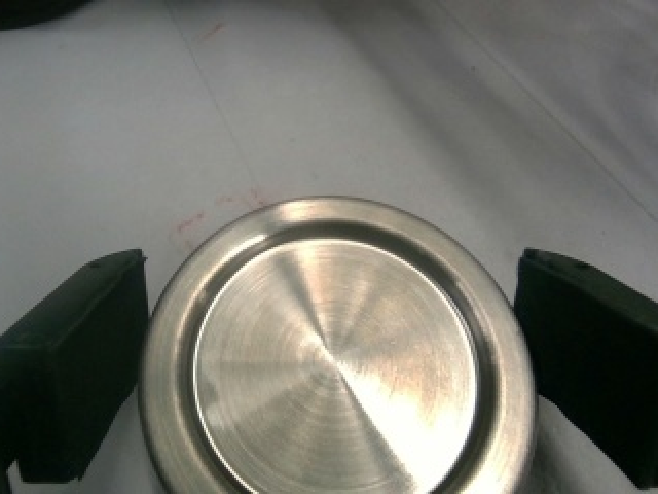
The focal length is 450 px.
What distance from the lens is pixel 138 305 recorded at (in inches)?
3.20

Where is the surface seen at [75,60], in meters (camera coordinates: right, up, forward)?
(-0.086, 0.063, 0.143)

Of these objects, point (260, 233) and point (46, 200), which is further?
point (46, 200)

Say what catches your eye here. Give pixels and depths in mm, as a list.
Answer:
- steel lid (338, 348): 84 mm

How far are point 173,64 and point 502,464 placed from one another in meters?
0.143

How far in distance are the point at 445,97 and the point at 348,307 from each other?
8.8 centimetres

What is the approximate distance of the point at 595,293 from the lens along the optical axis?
7.3cm

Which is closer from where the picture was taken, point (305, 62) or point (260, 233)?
point (260, 233)

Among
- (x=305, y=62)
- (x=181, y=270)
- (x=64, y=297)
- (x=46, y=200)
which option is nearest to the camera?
(x=64, y=297)

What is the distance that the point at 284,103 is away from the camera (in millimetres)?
139

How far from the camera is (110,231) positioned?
0.113 metres

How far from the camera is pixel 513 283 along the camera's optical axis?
0.114 metres

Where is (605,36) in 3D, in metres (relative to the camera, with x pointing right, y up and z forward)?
(0.096, 0.073, 0.164)

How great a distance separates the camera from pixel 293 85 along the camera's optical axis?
143 millimetres

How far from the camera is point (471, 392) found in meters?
0.081

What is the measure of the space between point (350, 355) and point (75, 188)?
9.0 centimetres

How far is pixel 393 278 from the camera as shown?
0.091 meters

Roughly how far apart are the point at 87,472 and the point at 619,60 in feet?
0.639
